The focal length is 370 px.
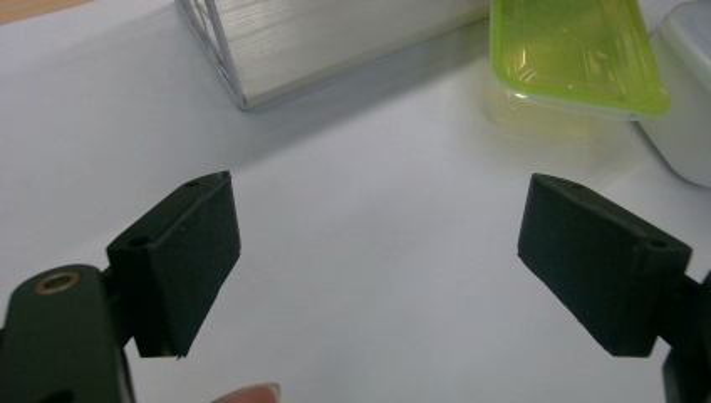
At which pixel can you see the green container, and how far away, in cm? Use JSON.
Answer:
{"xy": [576, 46], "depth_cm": 25.7}

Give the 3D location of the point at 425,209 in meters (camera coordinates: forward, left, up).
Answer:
(0.240, -0.046, -0.005)

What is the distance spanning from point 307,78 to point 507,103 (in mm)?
159

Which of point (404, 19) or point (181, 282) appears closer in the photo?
point (181, 282)

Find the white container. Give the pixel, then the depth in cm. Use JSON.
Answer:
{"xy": [688, 101], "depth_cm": 23.8}

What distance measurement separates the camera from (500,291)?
0.215m

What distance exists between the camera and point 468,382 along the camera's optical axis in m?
0.190

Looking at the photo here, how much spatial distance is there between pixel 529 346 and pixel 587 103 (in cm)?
15.3

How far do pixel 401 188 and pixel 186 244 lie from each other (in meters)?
0.182

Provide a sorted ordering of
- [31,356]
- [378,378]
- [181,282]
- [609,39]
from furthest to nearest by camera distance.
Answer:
[609,39] > [378,378] > [181,282] > [31,356]

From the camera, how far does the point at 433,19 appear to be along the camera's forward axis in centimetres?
31.5

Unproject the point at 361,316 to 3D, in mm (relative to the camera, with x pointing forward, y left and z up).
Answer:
(204, -3, -64)

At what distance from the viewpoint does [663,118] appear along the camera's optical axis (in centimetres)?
25.6

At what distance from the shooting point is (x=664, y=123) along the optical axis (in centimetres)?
25.6

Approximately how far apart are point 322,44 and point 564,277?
26.3cm

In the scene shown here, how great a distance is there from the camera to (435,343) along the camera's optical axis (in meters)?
0.199

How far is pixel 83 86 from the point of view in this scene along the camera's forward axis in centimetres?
27.8

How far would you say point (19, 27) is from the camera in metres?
0.306

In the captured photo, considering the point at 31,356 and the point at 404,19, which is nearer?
the point at 31,356
